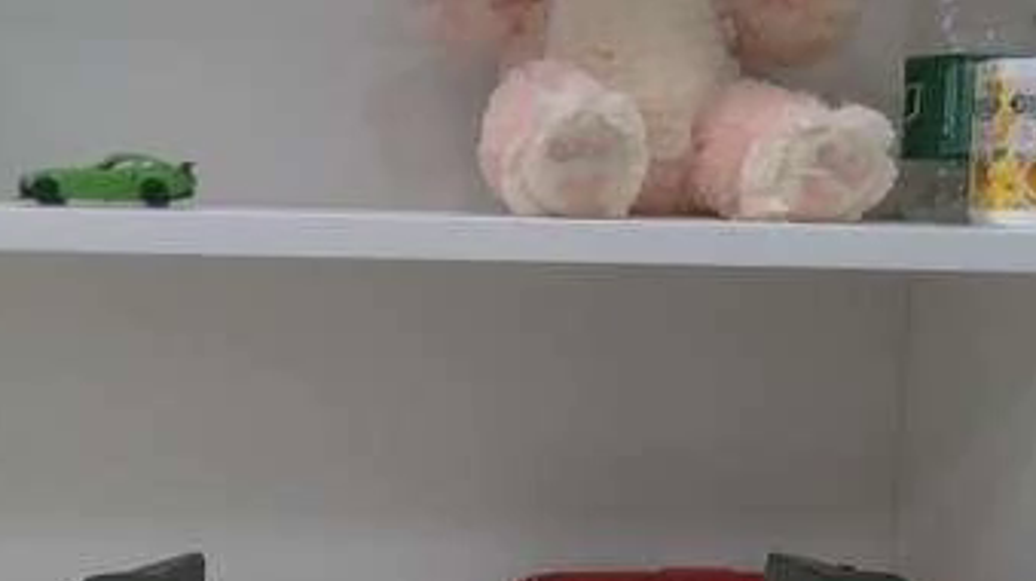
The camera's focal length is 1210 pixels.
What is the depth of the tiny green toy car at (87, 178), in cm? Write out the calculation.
Actual size ≈ 7.8 cm
Opposite edges: (26, 177), (194, 181)
Size in pixels = sqrt((194 - 26)^2 + (181 - 177)^2) = 168 px
Distance = focal length * actual size / size in pixels = 1210 * 7.8 / 168 = 56.2 cm
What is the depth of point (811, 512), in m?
0.775
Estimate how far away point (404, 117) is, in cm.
74.3
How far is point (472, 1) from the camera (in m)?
0.627
